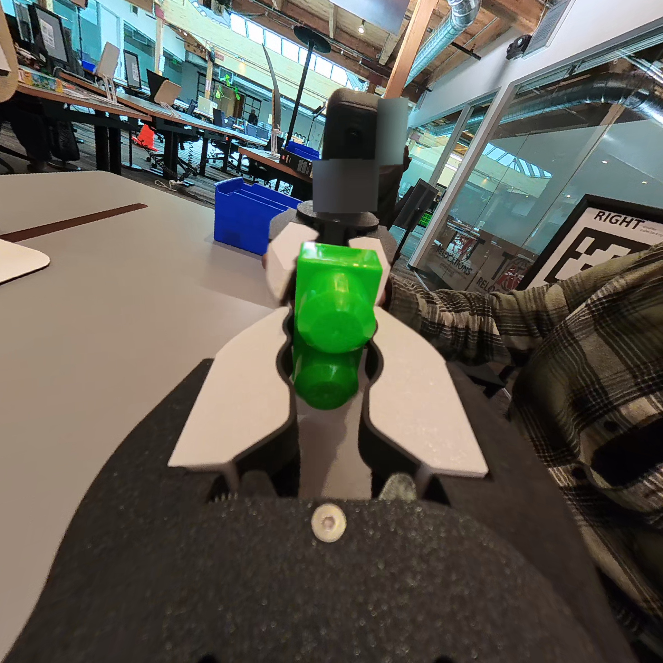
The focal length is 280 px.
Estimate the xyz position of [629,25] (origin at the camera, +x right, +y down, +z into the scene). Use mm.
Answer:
(2175, -2233, 2029)

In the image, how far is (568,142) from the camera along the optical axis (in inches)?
113.87

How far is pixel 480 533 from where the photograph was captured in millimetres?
49

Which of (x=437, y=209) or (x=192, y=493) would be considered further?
(x=437, y=209)

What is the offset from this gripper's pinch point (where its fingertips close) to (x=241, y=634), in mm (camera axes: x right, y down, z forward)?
(-12, 51, -106)

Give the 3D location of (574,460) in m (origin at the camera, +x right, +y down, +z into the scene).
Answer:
(0.283, 0.150, 0.324)

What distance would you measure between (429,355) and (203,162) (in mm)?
5505

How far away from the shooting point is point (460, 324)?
47.0 centimetres

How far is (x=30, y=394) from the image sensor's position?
196 mm

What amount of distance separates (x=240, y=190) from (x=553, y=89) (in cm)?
412.9

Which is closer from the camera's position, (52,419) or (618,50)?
(52,419)

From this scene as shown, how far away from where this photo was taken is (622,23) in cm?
207.5

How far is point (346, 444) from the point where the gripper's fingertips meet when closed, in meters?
0.162

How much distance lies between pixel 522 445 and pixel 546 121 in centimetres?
464.9

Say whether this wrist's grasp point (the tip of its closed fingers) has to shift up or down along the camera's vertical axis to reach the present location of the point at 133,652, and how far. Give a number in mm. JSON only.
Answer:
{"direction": "down", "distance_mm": 52}

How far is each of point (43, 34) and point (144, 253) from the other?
3.398 meters

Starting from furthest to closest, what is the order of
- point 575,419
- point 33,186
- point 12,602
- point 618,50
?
point 618,50 → point 33,186 → point 575,419 → point 12,602

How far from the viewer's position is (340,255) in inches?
4.10

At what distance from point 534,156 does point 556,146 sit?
0.250 meters

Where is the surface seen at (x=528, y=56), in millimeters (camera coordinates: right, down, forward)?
(2123, -2968, 2998)

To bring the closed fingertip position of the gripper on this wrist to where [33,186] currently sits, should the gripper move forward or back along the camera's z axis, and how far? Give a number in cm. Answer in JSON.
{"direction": "forward", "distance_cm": 32.5}

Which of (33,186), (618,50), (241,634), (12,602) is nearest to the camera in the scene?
(241,634)

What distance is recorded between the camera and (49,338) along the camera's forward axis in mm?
239

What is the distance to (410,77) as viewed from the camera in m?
4.631

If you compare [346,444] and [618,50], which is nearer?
[346,444]

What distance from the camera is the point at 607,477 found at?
0.973 feet

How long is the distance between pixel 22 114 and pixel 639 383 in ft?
11.365
